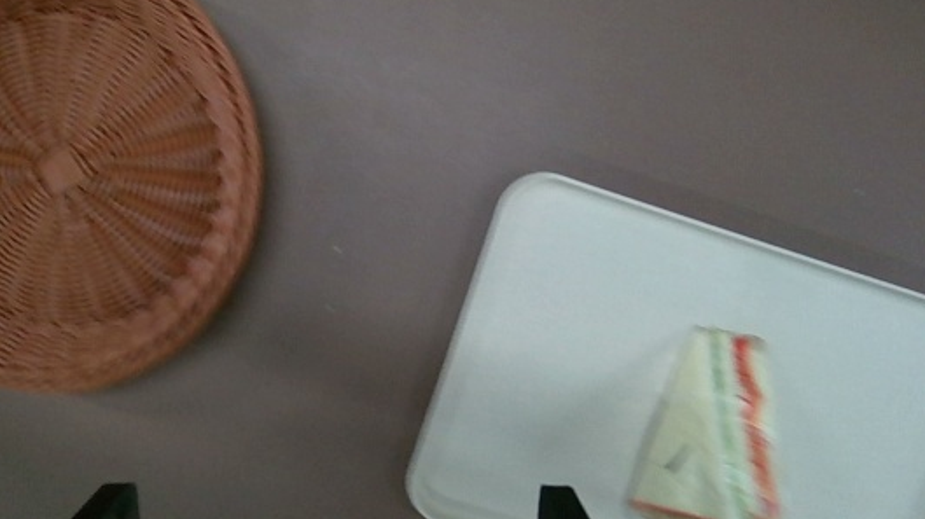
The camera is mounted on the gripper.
how much further does the gripper need to advance to be level with the wedge sandwich
Answer in centimetres. Tell me briefly.
Answer:
30.0 centimeters along the approach axis.
Find the left/right offset of the wicker basket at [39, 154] relative to the tips of the gripper. Answer in centimetres. Tell me briefly.
Answer:
23.3 centimeters left, roughly.
Check the distance from my fingertips to the cream tray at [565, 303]. Answer in centimetres. Tell me briefly.
Answer:
Estimated at 34.9 centimeters.
fingertips to the wicker basket, forward component along the gripper's axis only, in centimetres? Tell me briefly.
Answer:
32.6 centimeters ahead.
Based on this wrist cam shot, is the wedge sandwich left of where the TCP is now? Return a boolean.
Answer:
false
The wicker basket: how far above or below the gripper axis, as the wrist camera sees it, in centimetres? Tell me briefly.
Answer:
Just 8.5 centimeters up.
